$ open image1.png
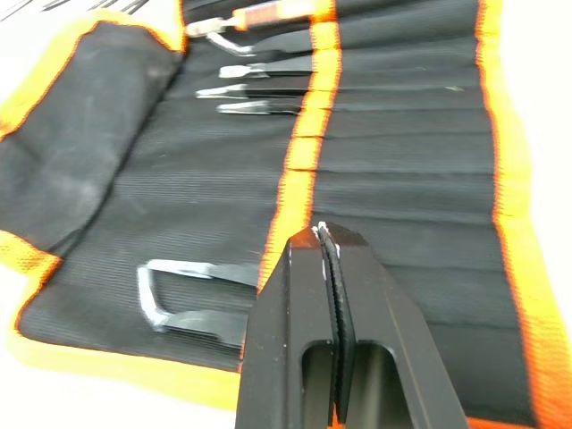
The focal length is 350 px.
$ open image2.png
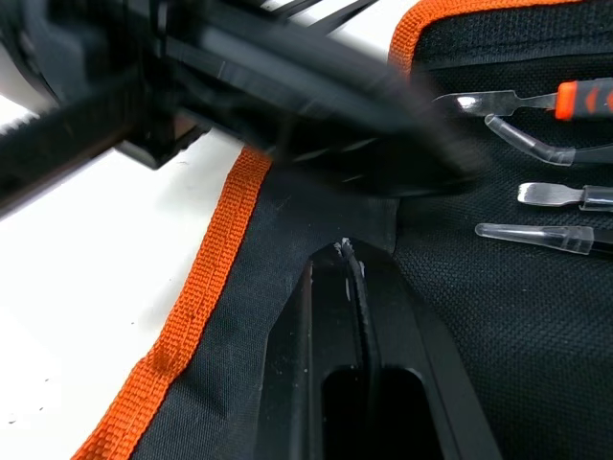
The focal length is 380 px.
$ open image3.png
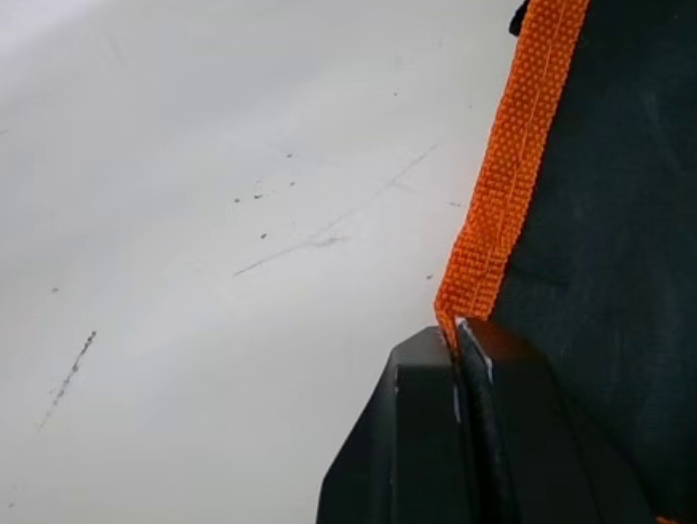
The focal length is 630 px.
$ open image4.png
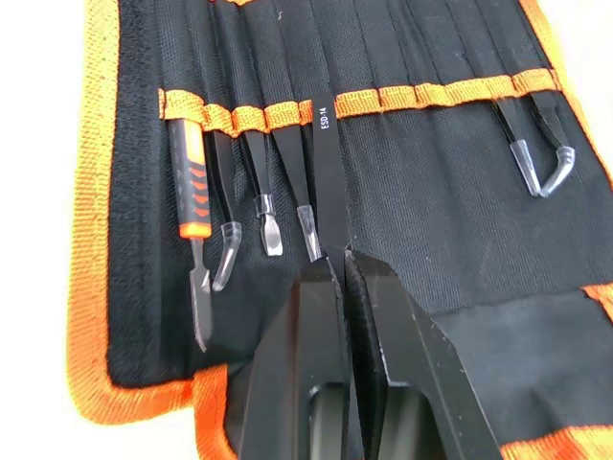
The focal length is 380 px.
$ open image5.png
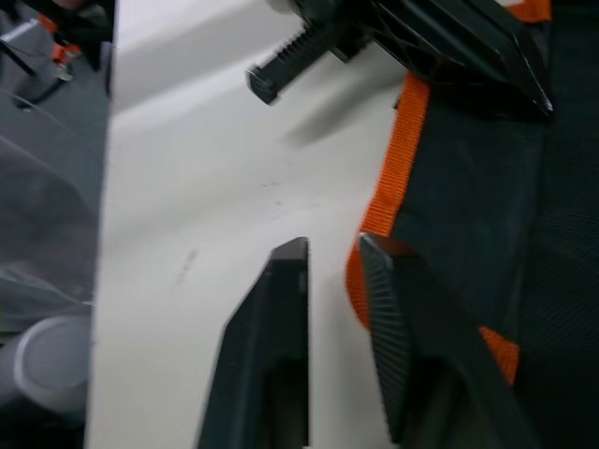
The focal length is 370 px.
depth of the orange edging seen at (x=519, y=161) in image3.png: 11.0 cm
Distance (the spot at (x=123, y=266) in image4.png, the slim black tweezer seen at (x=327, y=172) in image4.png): 7.2 cm
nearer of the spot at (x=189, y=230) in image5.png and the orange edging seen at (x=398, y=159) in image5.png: the orange edging seen at (x=398, y=159) in image5.png
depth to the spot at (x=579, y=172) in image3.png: 10.7 cm
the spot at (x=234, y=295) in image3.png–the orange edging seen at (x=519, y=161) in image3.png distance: 5.9 cm
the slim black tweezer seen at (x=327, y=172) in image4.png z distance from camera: 13.2 cm
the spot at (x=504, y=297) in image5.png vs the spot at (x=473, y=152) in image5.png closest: the spot at (x=504, y=297) in image5.png
